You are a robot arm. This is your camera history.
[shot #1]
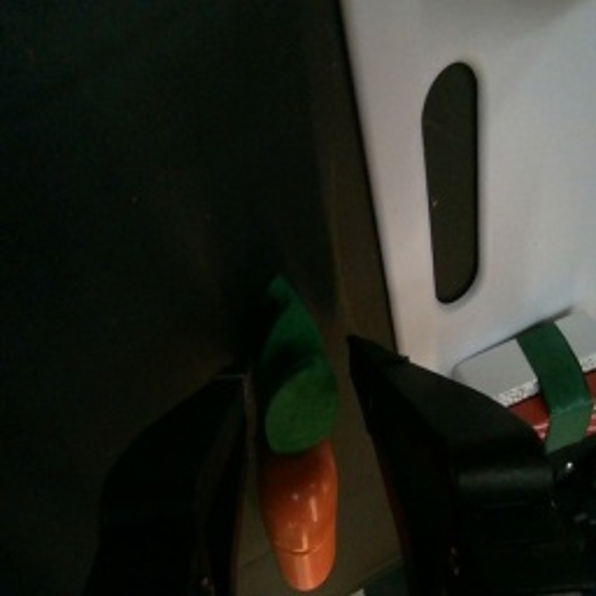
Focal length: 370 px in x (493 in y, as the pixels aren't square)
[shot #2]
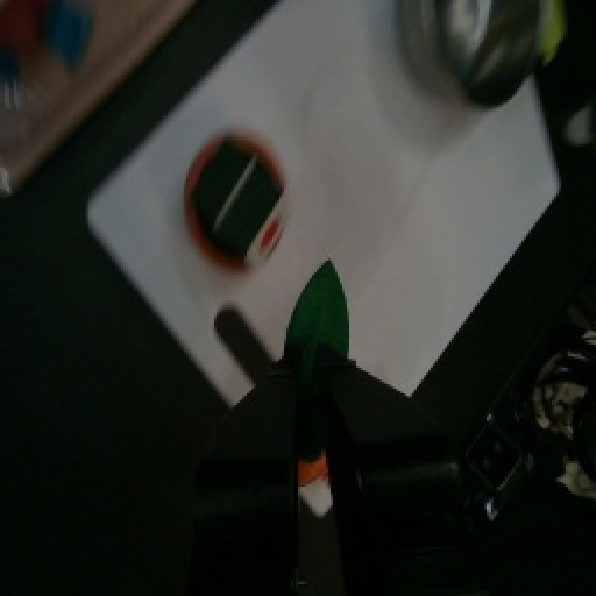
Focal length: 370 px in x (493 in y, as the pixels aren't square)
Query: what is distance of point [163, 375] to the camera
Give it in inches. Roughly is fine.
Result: 10
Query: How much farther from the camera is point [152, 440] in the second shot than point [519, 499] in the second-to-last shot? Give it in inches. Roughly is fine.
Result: 8
